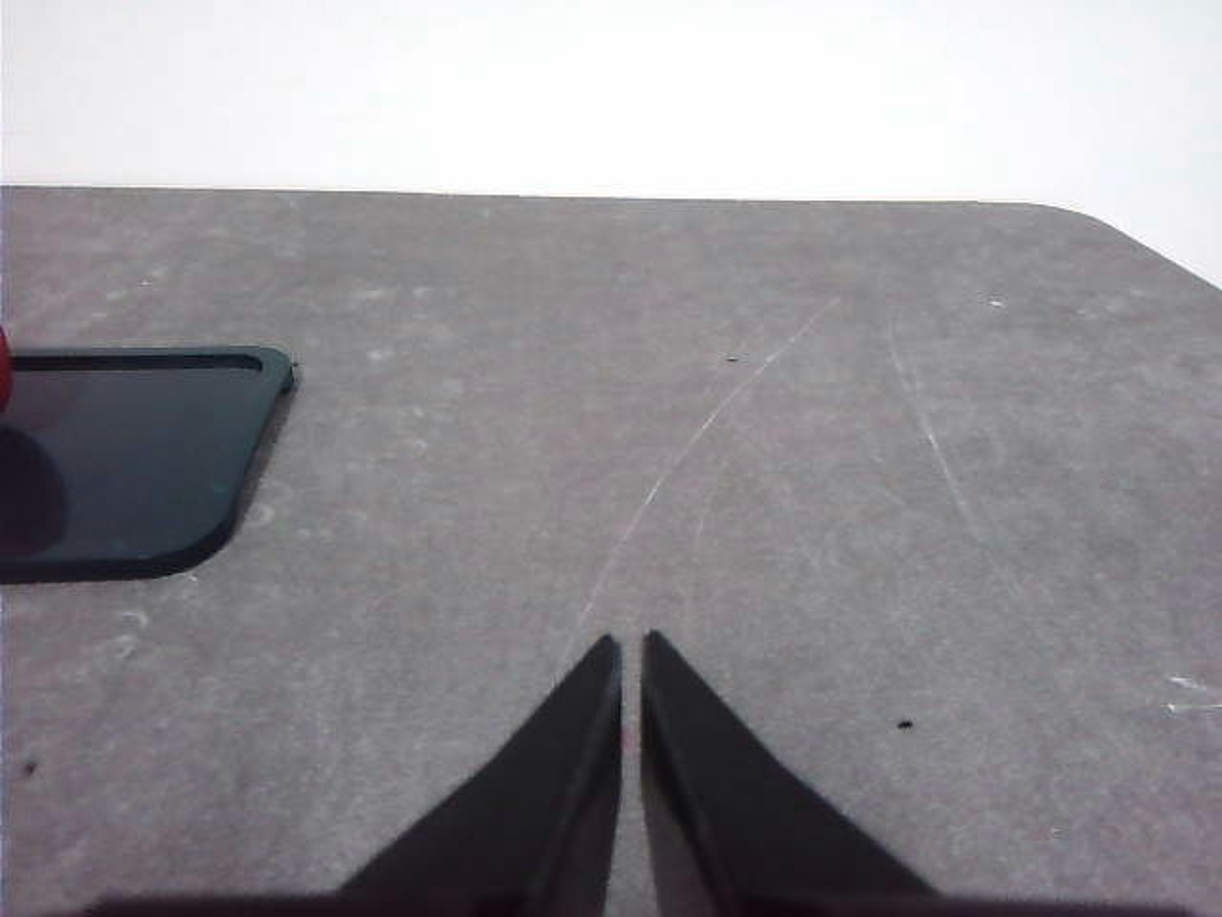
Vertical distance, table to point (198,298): 0 millimetres
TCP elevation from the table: 117 millimetres
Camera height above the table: 210 millimetres
